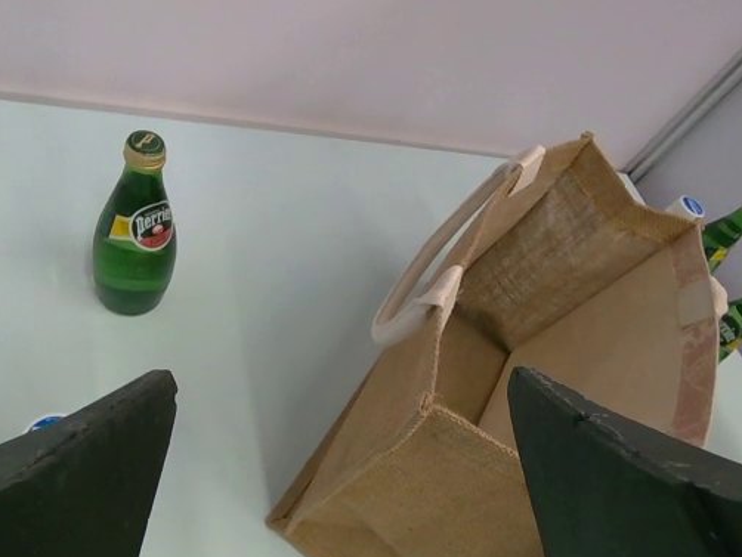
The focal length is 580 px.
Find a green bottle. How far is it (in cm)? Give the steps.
Location: (136, 240)
Opposite edges: (98, 222), (172, 222)
Size in the image = 172 - 98 = 74 px
Actual size ~ 5.5 cm
Distance from the camera = focal length * actual size / size in the image = 580 * 5.5 / 74 = 43.1 cm
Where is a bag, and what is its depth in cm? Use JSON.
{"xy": [575, 282], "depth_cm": 55.5}
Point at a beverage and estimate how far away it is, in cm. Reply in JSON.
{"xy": [723, 231], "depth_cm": 73.2}
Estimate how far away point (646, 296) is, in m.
0.49
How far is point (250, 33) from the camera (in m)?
0.63
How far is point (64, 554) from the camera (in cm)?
9.2
